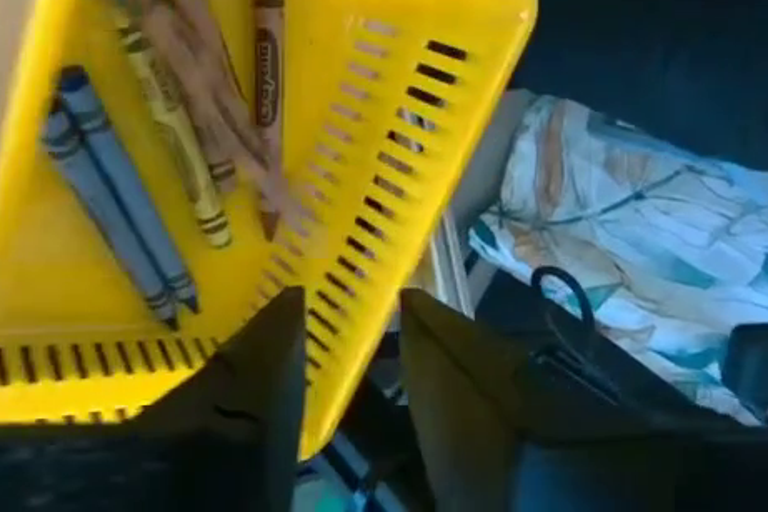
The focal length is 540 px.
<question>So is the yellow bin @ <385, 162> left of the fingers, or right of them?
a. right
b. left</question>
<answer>a.</answer>
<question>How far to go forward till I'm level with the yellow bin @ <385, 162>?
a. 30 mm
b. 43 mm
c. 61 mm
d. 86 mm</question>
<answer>c.</answer>
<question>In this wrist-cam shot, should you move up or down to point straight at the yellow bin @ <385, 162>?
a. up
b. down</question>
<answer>a.</answer>
